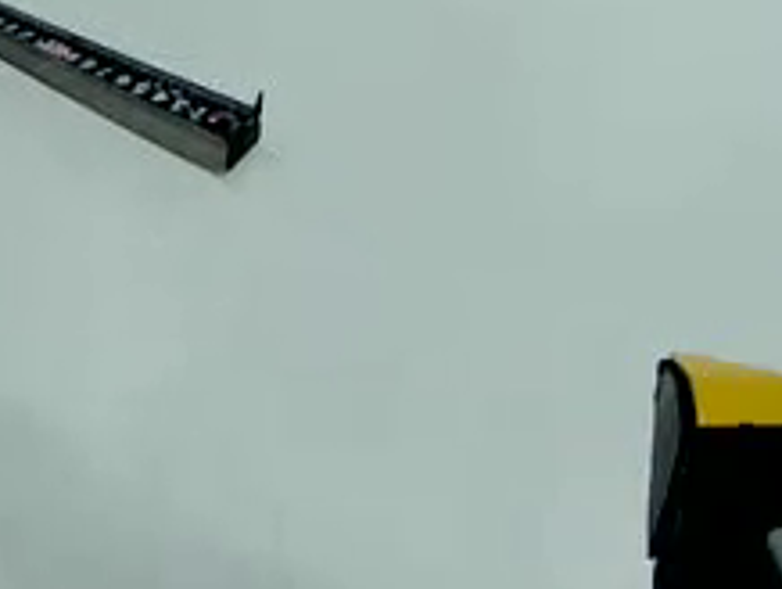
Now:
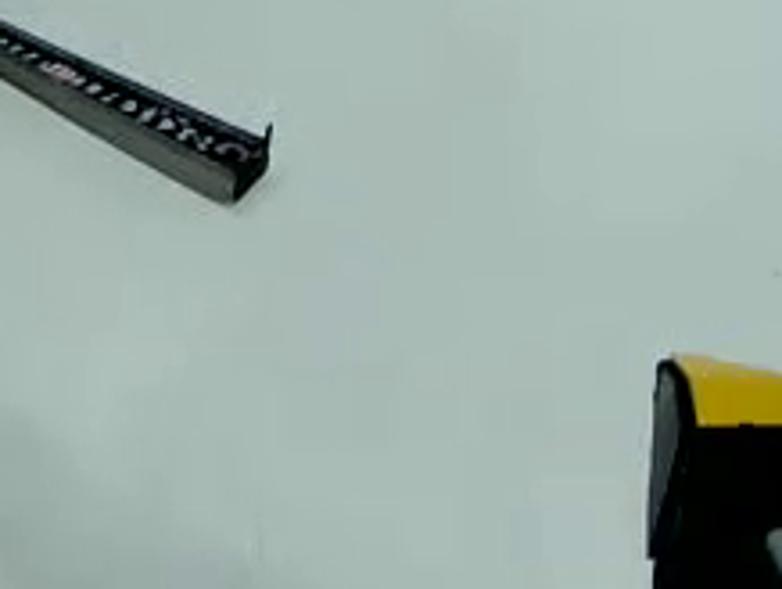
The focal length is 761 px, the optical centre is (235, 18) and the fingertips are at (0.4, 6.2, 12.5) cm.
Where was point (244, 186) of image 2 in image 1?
[237, 155]
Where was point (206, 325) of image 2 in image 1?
[201, 296]
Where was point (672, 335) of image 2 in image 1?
[665, 314]
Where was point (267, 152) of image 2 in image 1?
[259, 120]
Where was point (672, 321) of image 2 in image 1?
[664, 300]
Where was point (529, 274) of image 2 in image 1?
[520, 247]
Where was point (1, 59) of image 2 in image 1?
out of view
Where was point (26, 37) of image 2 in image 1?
[21, 16]
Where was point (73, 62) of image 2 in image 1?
[67, 39]
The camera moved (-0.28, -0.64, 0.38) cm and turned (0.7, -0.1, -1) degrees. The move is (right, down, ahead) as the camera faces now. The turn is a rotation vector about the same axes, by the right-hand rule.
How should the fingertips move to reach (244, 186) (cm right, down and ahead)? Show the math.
Same point in image 1: (237, 155)
Lens distortion: too large to triangulate
Estimated depth ≈ 29.0 cm
Right of the camera = (x − centre x) × depth / focal length = (244 − 235) × 29.0 / 761 = 0.3 cm
Down from the camera = (y − centre y) × depth / focal length = (186 − 18) × 29.0 / 761 = 6.4 cm
Offset = (right, down, depth) − fingertips = (0.3, 6.4, 29.0) − (0.4, 6.2, 12.5) = (-0.1, 0.2, 16.5) cm
Between the fingers? no
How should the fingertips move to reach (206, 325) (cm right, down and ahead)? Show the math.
Same point in image 1: (201, 296)
Lens distortion: too large to triangulate
Estimated depth ≈ 24.2 cm
Right of the camera ≈ -1.0 cm
Down from the camera ≈ 10.3 cm
Offset = (right, down, depth) − fingertips = (-1.0, 10.3, 24.2) − (0.4, 6.2, 12.5) = (-1.4, 4.1, 11.7) cm
Between the fingers? no
